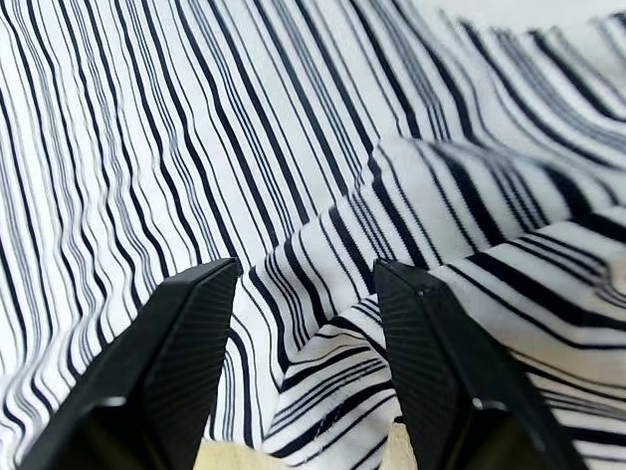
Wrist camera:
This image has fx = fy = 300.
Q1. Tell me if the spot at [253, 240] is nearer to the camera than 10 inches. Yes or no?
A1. Yes.

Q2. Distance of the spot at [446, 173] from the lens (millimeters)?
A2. 103 millimeters.

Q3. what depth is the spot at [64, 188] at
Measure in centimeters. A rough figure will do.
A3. 17 centimeters.

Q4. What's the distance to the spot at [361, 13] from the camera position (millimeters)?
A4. 132 millimeters.

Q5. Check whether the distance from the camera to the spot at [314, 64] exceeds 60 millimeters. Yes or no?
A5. Yes.

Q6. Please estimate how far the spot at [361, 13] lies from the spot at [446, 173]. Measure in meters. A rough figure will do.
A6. 0.08 meters.

